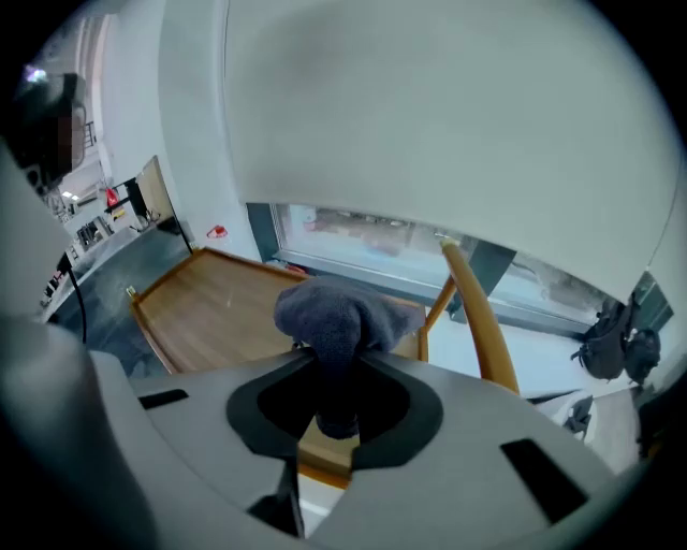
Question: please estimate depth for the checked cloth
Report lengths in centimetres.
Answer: This photo doesn't show any checked cloth.

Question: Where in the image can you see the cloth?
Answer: 333,312

